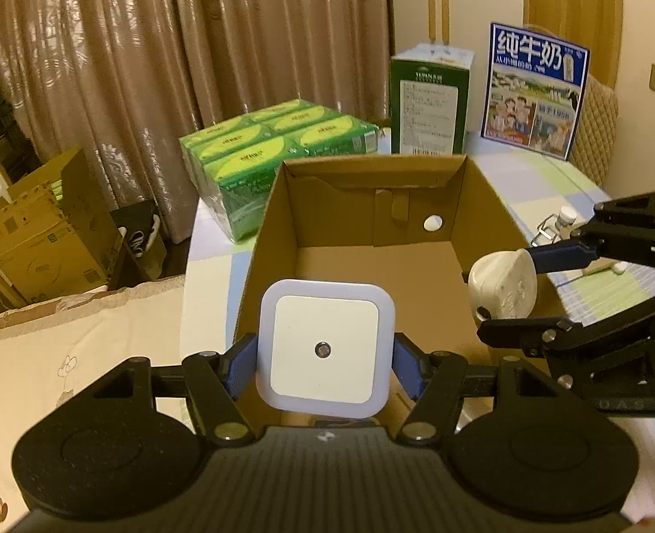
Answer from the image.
The distance from the camera to point column 503, row 280 comes out to 6 inches.
Seen from the camera, point column 70, row 143 lies further off than point column 308, row 246 by about 26 inches.
Of point column 396, row 21 and point column 142, row 327, the one in front from the camera's view is point column 142, row 327.
The photo places point column 262, row 285 at a depth of 10 inches.
Taking depth into account, point column 503, row 280 and point column 308, row 246 are 12 inches apart.
